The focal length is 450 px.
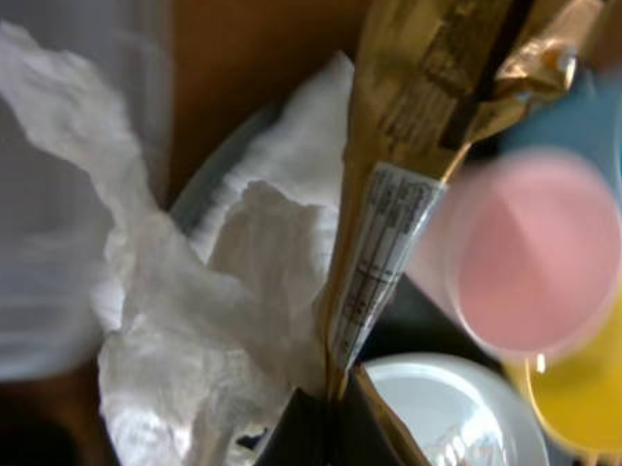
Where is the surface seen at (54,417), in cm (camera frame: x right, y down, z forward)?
(-12.3, 8.8, 21.9)

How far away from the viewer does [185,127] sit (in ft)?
0.708

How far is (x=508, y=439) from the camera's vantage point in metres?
0.266

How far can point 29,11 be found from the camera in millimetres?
195

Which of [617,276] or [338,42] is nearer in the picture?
[617,276]

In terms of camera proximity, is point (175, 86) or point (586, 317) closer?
point (586, 317)

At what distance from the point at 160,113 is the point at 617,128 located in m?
0.193

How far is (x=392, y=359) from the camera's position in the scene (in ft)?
0.784

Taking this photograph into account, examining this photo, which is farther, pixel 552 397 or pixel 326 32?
pixel 552 397

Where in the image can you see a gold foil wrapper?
[429, 108]

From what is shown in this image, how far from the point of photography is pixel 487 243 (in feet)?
0.538

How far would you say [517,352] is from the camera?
17.1 cm

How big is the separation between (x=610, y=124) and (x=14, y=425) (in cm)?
29.1

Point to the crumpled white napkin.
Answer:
(202, 328)

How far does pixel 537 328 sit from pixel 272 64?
170 mm

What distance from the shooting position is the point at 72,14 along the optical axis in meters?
0.197

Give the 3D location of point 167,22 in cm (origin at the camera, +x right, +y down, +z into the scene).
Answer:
(-6.6, -9.8, 21.1)

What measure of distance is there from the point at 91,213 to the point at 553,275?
0.657 feet

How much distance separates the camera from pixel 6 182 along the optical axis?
0.654 ft
